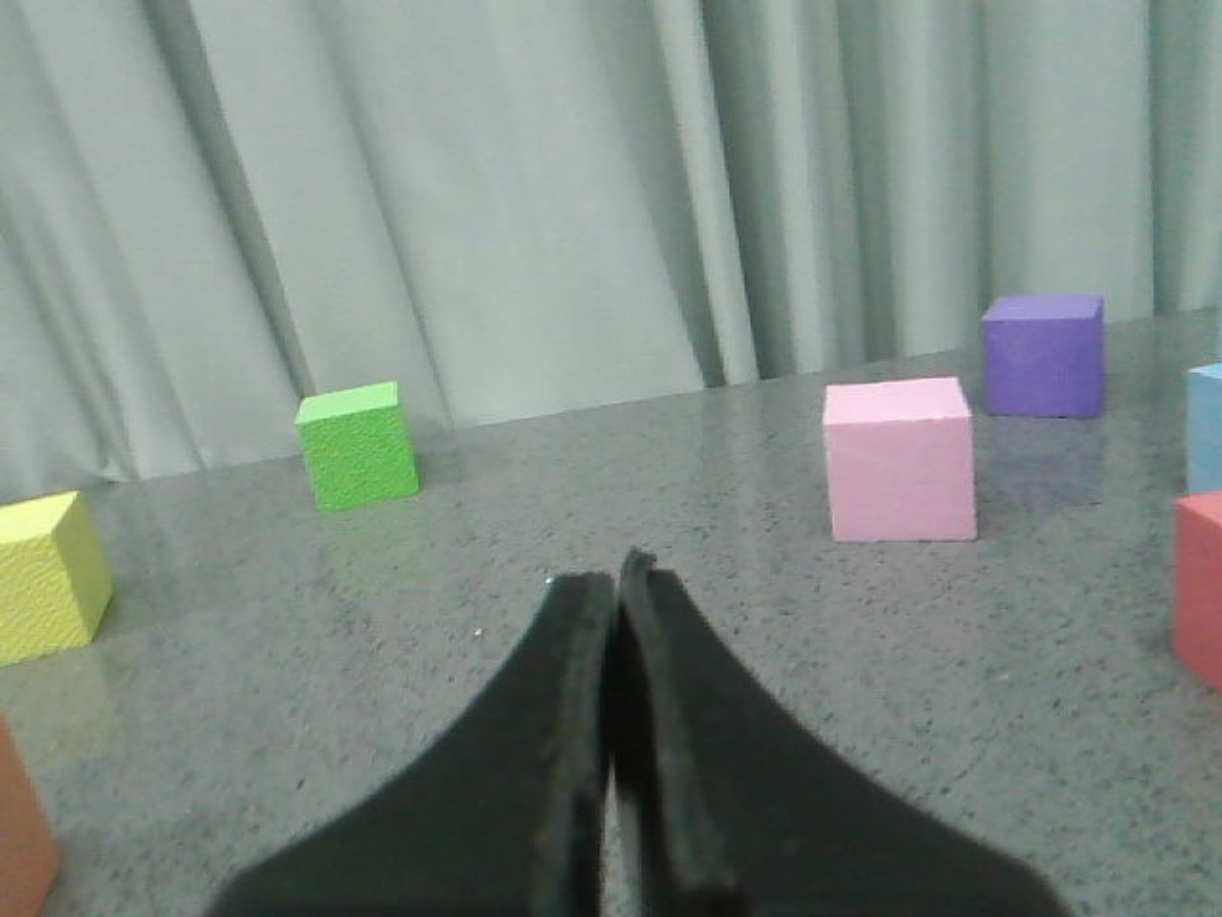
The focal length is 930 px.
Question: check: width of the pink cube seen at column 898, row 438 < 0.03 m? Write 1 for yes and 0 for no.
Answer: 0

Question: Looking at the green cube seen at column 354, row 434, how wide is it?
Answer: 0.062 m.

Question: In the actual world, the pink cube seen at column 898, row 438 is how far from the green cube seen at column 354, row 434?
Answer: 0.319 m.

